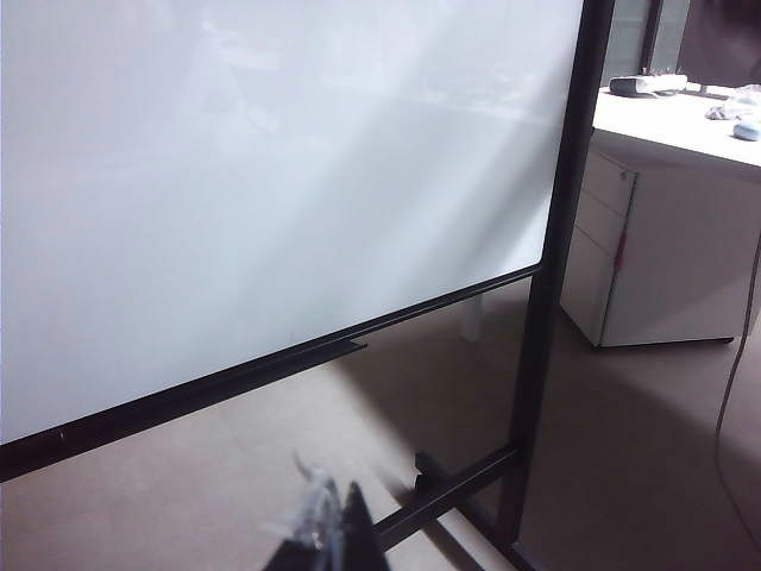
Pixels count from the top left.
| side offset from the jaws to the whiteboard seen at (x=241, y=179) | left: 11.9cm |
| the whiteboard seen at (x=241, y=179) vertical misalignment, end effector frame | down: 6.1cm |
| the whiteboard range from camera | 45.3cm |
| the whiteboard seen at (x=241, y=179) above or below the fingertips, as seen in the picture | above |
